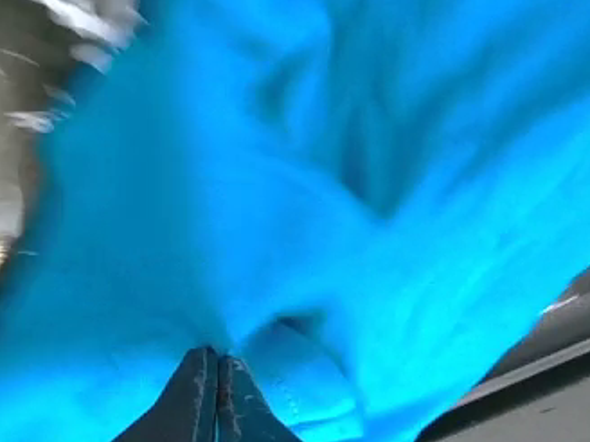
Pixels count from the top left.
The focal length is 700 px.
Q1. which of pixel [65, 275] and pixel [545, 51] does the camera see from farther away
A1. Pixel [65, 275] is farther.

Q2. Could you tell me how far apart pixel [268, 38] and pixel [545, 51] really are? Answer in inches.
A2. Somewhere around 2.8 inches.

Q3. Along the viewing direction, how far away is pixel [18, 78]? Answer in inches.
A3. It's about 7.7 inches away.

Q4. Depth to pixel [26, 241], please. Answer in inches.
A4. Maybe 8.4 inches.

Q5. how far apart pixel [65, 275] and pixel [18, 78]
Answer in inches.
A5. About 2.4 inches, straight-line.

Q6. Quick one: depth of pixel [268, 38]? Answer in inches.
A6. Depth: 7.7 inches.

Q7. Estimate, in the real 3D scene, the distance from pixel [178, 2] to pixel [26, 241]. Answer in inches.
A7. Looks like 3.4 inches.

